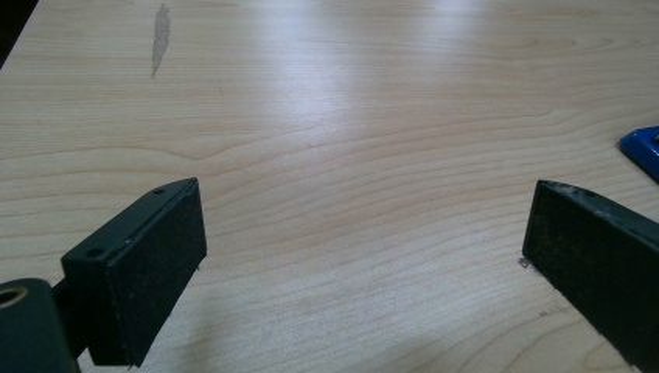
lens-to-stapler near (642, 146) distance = 19 cm
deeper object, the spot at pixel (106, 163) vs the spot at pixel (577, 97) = The spot at pixel (577, 97)
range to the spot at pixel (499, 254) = 14 cm
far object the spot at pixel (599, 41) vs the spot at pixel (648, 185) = The spot at pixel (599, 41)
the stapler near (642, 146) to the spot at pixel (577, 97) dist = 6 cm
